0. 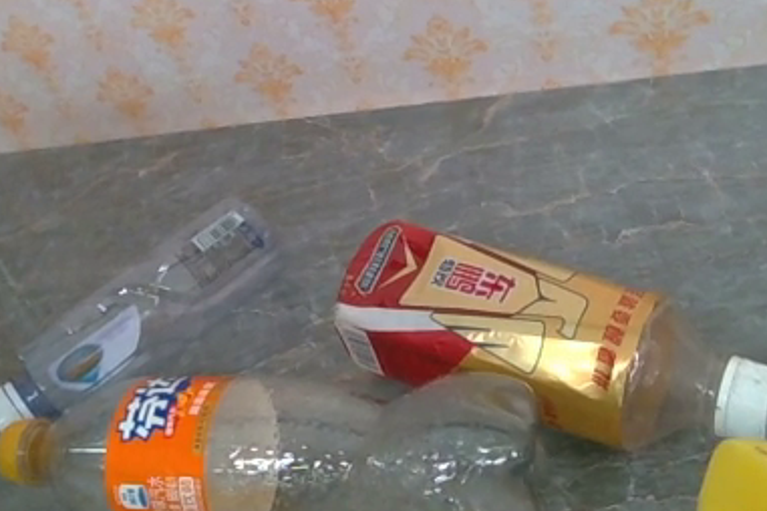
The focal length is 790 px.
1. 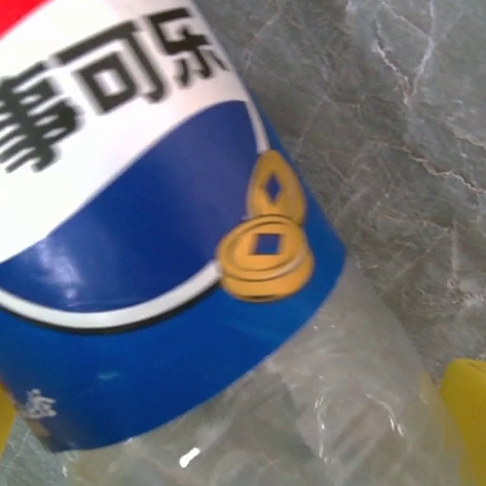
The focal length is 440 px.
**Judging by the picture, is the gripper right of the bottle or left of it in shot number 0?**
right

